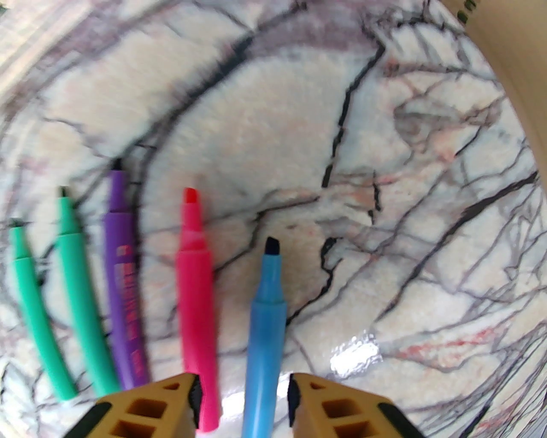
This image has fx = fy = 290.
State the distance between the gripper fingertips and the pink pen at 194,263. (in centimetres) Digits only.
4.6

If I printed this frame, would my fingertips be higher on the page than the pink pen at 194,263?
no

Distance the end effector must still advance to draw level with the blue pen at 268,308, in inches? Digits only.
1.0

